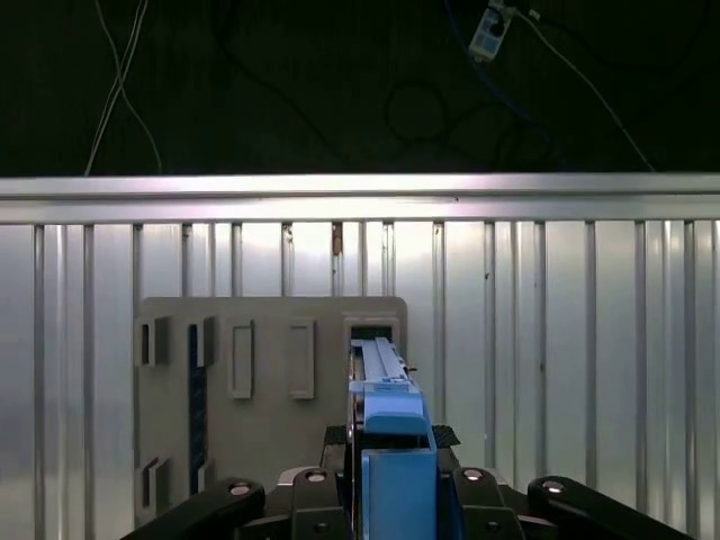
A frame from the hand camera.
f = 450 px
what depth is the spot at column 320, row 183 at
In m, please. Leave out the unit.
0.352

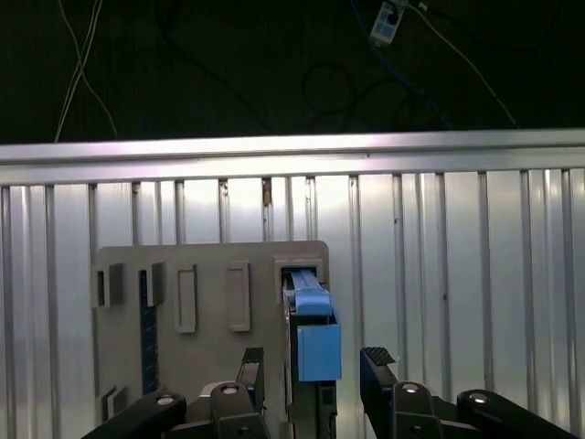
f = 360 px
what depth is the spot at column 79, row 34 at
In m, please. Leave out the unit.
1.165

